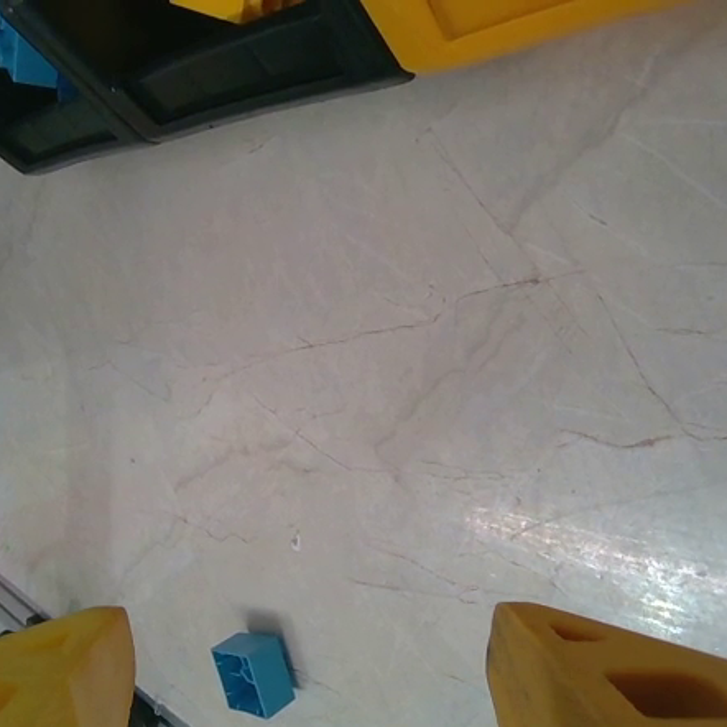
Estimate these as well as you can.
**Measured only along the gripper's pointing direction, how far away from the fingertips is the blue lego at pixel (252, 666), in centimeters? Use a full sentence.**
The remaining forward travel before the fingers are even with the blue lego at pixel (252, 666) is 14.4 cm.

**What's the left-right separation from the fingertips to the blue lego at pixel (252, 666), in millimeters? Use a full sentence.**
The sideways correction needed to align the end effector with the blue lego at pixel (252, 666) is 23 mm left.

